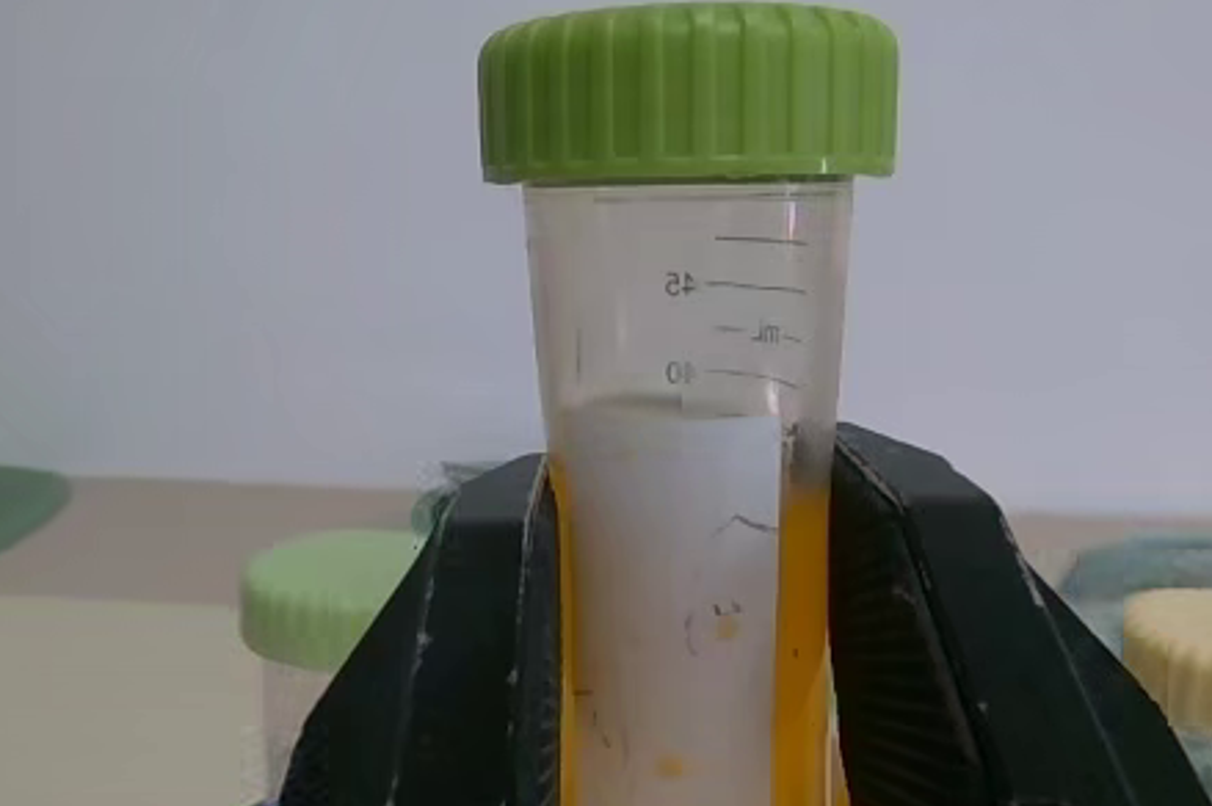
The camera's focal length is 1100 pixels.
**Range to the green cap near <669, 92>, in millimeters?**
approx. 74 mm

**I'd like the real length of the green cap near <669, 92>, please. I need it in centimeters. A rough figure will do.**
approx. 3 cm

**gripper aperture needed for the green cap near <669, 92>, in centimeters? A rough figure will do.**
approx. 1 cm

